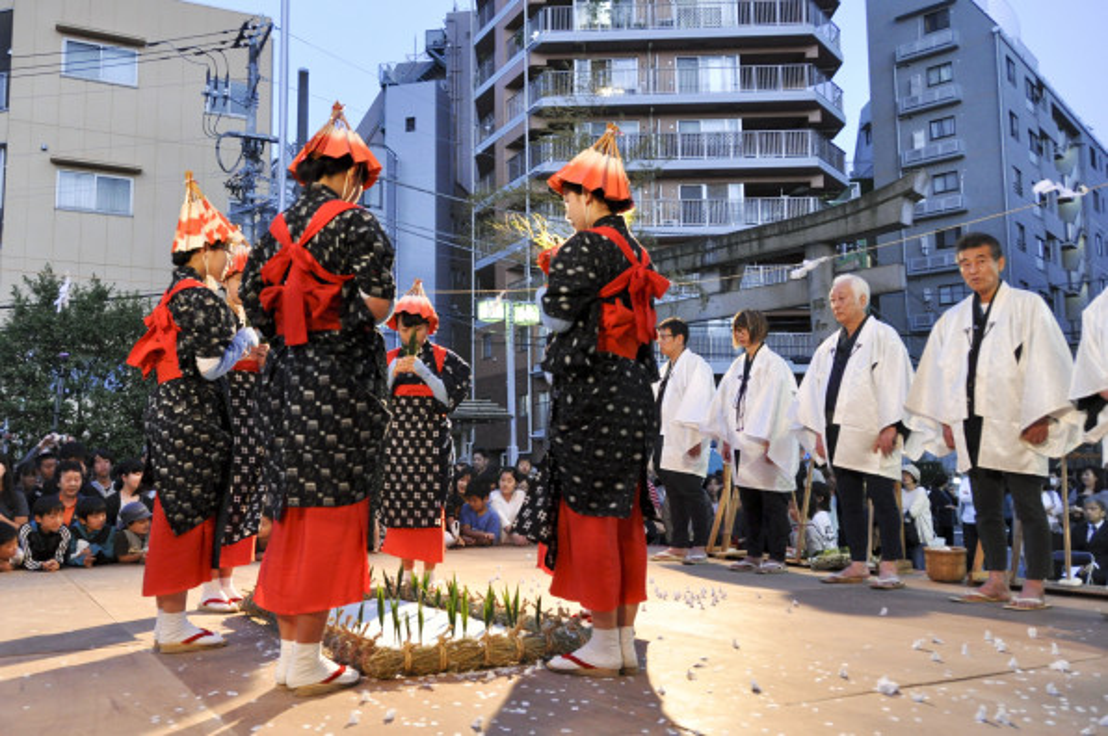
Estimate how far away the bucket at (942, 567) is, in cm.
569.9
